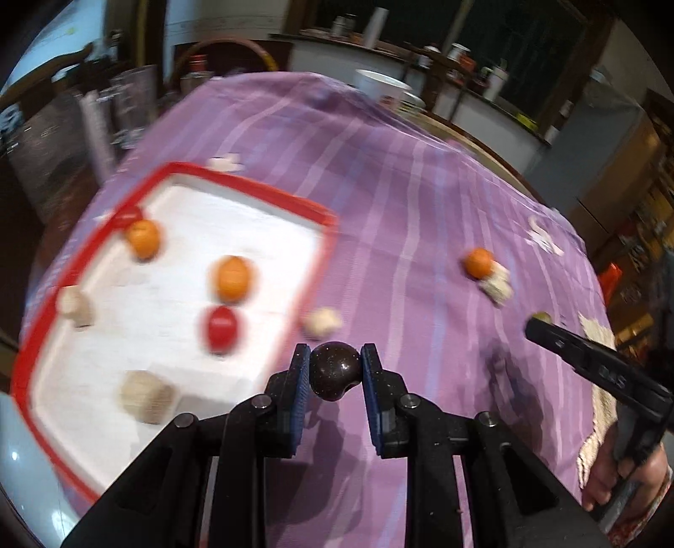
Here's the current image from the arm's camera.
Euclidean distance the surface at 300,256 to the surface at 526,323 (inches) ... 8.0
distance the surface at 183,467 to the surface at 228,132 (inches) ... 14.4
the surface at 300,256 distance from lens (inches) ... 8.9
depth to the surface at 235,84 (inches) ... 11.9
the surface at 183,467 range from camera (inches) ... 1.8
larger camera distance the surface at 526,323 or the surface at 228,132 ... surface at 228,132
